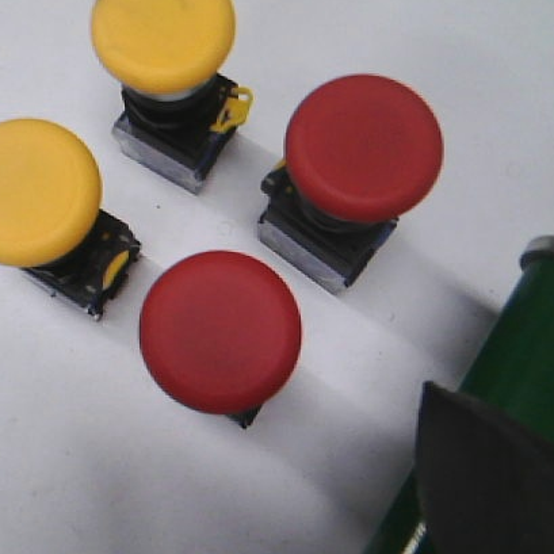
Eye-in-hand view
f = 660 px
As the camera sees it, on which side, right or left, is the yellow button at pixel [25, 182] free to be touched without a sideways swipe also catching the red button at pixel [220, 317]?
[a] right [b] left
b

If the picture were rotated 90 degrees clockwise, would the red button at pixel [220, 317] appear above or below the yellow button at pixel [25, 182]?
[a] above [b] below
b

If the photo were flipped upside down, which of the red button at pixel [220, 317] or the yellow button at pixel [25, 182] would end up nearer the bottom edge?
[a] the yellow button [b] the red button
a

